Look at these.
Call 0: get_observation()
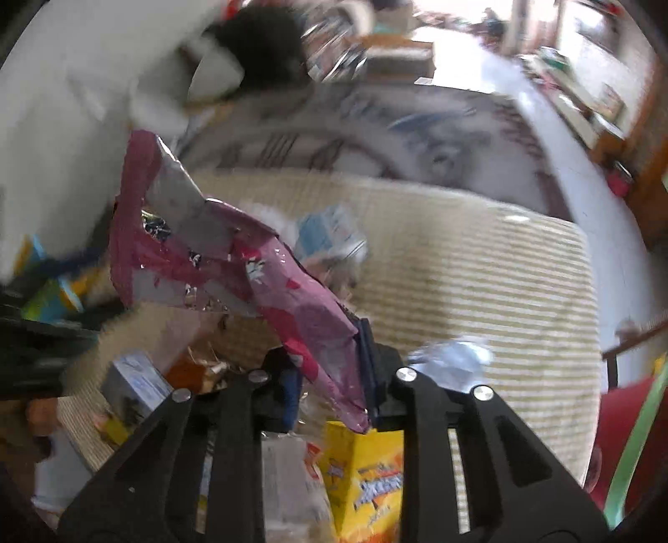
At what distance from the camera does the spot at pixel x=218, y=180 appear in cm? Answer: 35.8 cm.
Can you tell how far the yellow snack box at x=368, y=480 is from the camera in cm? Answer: It's roughly 11.9 cm from the lens.
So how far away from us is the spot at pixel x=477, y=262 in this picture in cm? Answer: I'd say 23.0 cm.
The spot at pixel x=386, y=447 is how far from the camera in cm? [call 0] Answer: Roughly 13.5 cm from the viewpoint.
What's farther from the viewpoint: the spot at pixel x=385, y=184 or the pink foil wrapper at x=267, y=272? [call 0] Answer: The spot at pixel x=385, y=184, it's more distant.
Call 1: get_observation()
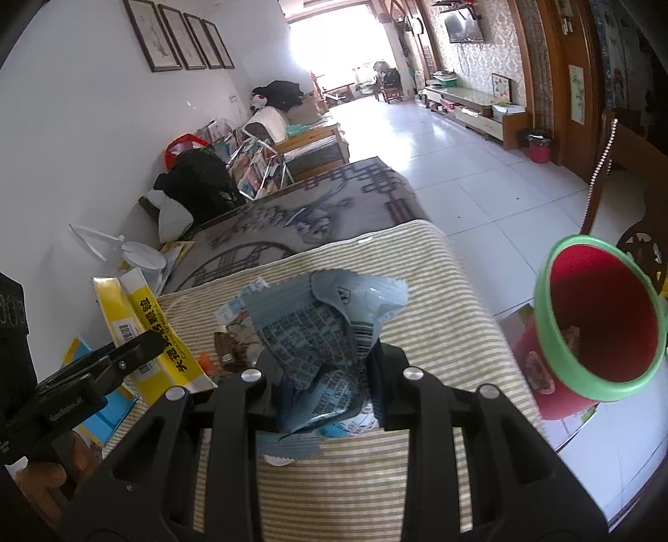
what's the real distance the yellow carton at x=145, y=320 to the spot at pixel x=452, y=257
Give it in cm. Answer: approx 41.3 cm
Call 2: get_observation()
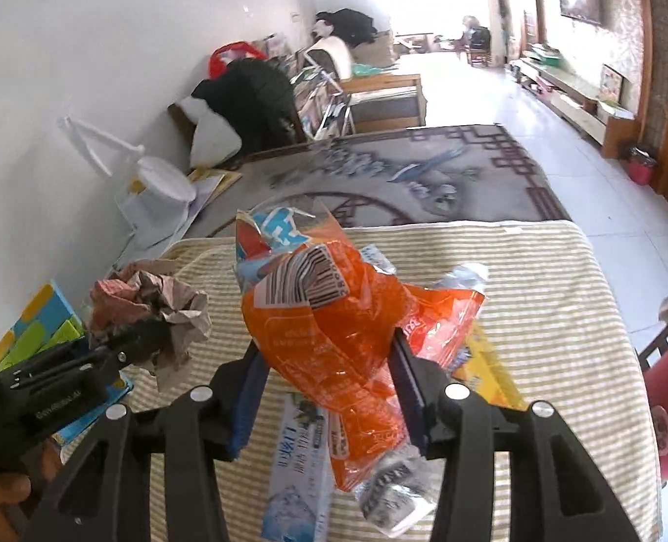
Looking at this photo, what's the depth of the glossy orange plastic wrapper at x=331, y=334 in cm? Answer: Its depth is about 10.3 cm.
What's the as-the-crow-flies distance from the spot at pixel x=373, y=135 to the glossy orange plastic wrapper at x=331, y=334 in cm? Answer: ~66.5 cm
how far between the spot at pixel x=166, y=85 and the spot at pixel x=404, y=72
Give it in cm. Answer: My estimate is 168.5 cm.
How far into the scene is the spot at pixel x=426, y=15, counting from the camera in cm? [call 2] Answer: About 353.2 cm.
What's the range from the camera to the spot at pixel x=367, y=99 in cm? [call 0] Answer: I'd estimate 41.7 cm.
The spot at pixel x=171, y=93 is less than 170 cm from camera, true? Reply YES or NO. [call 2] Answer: YES.
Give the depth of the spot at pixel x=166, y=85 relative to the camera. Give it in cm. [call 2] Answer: 68.8 cm from the camera.
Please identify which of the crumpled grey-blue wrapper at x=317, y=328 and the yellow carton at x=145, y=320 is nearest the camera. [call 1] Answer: It's the crumpled grey-blue wrapper.
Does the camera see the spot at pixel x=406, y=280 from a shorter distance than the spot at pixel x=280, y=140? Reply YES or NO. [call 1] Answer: YES.
